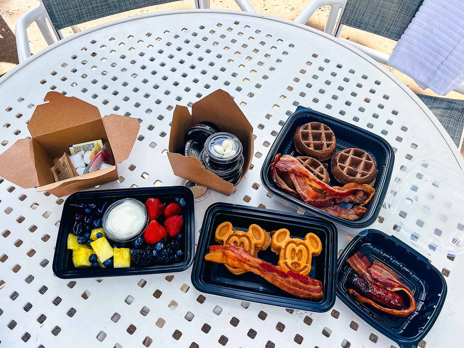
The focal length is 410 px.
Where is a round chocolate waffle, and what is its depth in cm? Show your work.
Position in the image: (354, 166)
Edge pixels: (332, 161), (377, 172)
Apparent size = √((377 − 332)² + (172 − 161)²) = 46 px
Physical size ≈ 8.0 cm
Depth = focal length × physical size ÷ apparent size = 410 × 8.0 ÷ 46 = 71.3 cm
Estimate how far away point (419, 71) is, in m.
0.980
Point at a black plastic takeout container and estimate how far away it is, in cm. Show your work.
Position in the image: (251, 281)
Edge pixels: (197, 248), (335, 267)
Apparent size = √((335 − 197)² + (267 − 248)²) = 139 px
Physical size ≈ 22.3 cm
Depth = focal length × physical size ÷ apparent size = 410 × 22.3 ÷ 139 = 65.8 cm
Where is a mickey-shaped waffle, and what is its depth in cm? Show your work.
Position in the image: (242, 240)
Edge pixels: (214, 237), (269, 244)
Apparent size = √((269 − 214)² + (244 − 237)²) = 55 px
Physical size ≈ 8.8 cm
Depth = focal length × physical size ÷ apparent size = 410 × 8.8 ÷ 55 = 65.6 cm
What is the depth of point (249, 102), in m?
0.830
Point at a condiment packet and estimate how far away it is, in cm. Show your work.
Position in the image: (85, 146)
Edge pixels: (69, 150), (102, 142)
Apparent size = √((102 − 69)² + (150 − 142)²) = 34 px
Physical size ≈ 6.0 cm
Depth = focal length × physical size ÷ apparent size = 410 × 6.0 ÷ 34 = 72.4 cm
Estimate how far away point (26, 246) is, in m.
0.682
